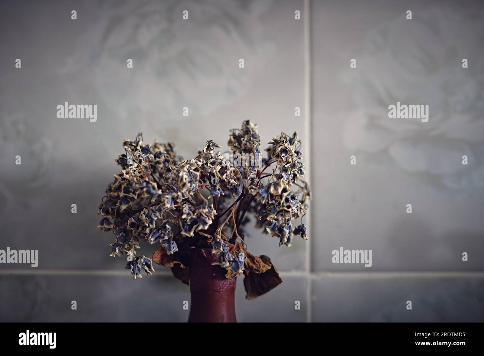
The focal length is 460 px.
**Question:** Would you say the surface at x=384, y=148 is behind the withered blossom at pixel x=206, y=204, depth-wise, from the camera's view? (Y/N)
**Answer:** Y

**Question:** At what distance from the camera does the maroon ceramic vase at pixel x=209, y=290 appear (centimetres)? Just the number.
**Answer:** 36.8

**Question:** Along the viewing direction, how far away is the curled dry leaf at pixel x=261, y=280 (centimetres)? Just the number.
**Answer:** 39.7

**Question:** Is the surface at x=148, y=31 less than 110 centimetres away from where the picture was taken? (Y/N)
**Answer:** Y

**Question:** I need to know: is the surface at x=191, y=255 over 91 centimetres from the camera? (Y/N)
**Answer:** N

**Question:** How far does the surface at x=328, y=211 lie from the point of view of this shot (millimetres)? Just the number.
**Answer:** 472

